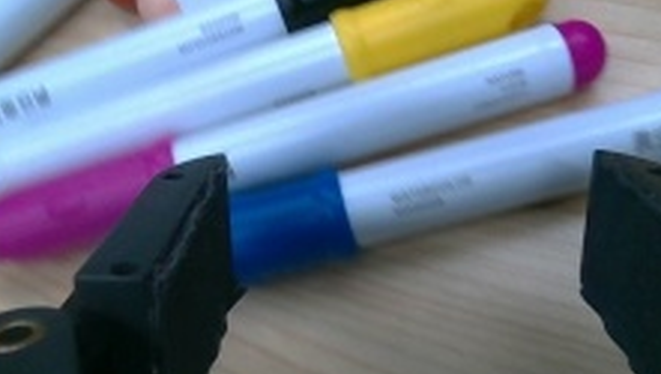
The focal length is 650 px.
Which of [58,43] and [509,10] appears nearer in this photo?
[509,10]

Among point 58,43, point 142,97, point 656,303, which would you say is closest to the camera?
point 656,303

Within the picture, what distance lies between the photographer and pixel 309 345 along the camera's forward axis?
0.127 meters

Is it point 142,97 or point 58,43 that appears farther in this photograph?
point 58,43

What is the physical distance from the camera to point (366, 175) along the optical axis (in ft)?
0.415

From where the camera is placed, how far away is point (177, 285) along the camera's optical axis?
0.072 m

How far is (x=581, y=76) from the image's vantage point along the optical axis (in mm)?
132

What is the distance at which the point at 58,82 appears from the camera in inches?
5.74

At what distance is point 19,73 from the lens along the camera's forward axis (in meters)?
0.149

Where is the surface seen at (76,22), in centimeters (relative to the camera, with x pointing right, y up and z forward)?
(-6.6, 4.3, 16.8)

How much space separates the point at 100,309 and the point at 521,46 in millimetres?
99

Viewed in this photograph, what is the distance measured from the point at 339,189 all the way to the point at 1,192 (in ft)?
0.241

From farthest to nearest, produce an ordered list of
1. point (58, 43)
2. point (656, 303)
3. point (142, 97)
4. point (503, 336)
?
point (58, 43) > point (142, 97) > point (503, 336) > point (656, 303)

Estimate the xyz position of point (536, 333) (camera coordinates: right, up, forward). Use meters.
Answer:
(0.038, -0.027, 0.121)

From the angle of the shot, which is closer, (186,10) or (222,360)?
(222,360)

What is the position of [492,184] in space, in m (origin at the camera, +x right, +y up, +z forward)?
(0.031, 0.001, 0.123)

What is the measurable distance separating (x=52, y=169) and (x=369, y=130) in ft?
0.224

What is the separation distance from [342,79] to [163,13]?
0.049m

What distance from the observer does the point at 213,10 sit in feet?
0.482

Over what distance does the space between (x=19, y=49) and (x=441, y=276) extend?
11.6 centimetres

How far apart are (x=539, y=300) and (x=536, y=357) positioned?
1.1 centimetres

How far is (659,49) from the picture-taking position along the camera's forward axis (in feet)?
0.451

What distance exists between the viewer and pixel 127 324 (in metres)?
0.067
